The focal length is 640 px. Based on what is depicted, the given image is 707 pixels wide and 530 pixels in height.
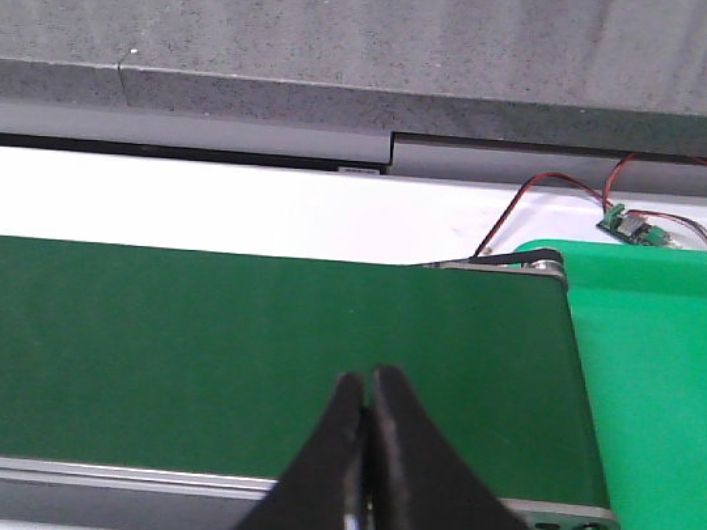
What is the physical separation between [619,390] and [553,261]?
9.6cm

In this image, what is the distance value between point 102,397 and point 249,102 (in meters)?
0.288

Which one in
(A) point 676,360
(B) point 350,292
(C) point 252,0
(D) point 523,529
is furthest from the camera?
(C) point 252,0

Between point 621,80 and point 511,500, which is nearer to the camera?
point 511,500

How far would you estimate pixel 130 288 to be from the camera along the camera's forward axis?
0.387 meters

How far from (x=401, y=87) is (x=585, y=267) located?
0.203 metres

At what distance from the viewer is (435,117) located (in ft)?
1.729

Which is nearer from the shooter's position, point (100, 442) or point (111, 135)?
point (100, 442)

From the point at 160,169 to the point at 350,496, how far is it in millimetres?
551

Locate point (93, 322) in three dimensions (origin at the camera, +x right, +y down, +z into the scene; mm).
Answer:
(-146, 32, 368)

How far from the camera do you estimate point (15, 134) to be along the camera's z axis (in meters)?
0.608

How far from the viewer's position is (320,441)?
87 mm

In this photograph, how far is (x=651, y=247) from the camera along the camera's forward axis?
18.95 inches

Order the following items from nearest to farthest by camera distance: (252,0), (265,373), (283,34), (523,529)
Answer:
(523,529), (265,373), (283,34), (252,0)

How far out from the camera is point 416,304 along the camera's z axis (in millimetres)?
385

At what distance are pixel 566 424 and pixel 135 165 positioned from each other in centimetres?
43.6

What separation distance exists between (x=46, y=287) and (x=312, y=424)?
0.183 metres

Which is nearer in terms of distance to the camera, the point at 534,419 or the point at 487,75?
the point at 534,419

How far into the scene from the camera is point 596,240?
532 mm

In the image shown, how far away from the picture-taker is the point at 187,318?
37.2cm

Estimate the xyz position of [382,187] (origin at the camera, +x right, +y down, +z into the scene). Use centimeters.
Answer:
(2.6, -6.9, 57.6)

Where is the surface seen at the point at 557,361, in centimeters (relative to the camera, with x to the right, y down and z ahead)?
(11.2, 5.3, 35.7)

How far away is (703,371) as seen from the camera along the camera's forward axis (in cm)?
43.5
